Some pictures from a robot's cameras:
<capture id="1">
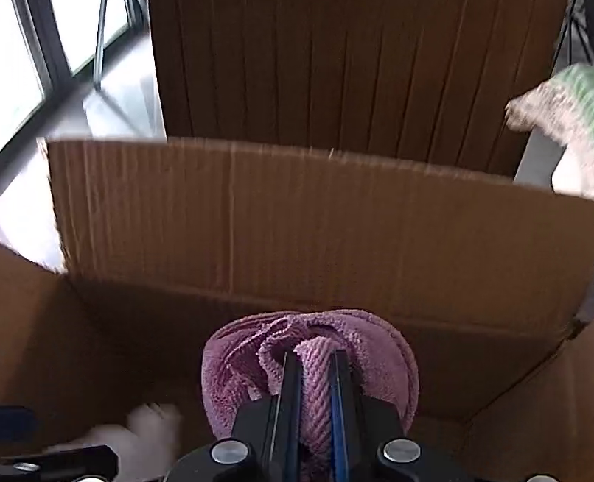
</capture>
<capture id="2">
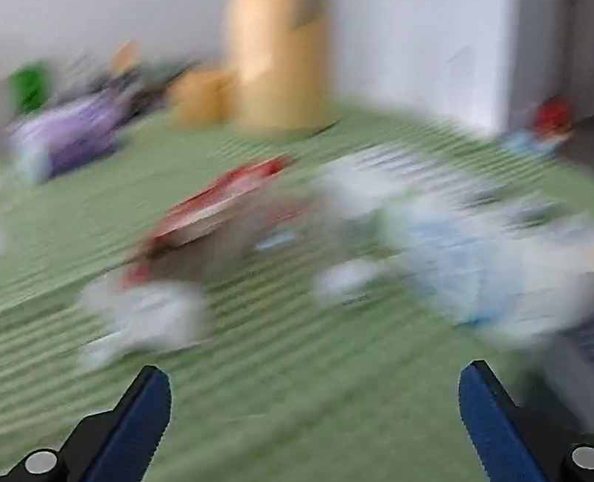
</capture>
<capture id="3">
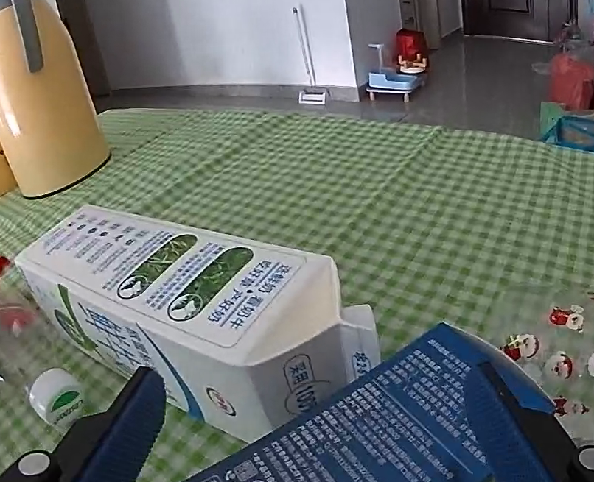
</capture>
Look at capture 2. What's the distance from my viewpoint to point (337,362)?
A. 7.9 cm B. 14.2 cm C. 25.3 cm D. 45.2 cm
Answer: C
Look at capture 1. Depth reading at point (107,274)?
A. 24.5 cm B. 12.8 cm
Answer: A
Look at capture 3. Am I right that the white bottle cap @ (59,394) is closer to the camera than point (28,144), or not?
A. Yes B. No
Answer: A
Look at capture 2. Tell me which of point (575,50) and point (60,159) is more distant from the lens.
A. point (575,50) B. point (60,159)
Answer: A
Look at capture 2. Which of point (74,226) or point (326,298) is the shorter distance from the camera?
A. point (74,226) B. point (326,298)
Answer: B
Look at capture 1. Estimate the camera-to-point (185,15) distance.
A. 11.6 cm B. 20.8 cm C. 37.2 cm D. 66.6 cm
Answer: C
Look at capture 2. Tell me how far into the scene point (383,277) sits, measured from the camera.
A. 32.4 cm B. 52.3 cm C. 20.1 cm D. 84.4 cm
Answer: A
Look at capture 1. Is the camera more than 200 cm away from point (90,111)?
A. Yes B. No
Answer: B
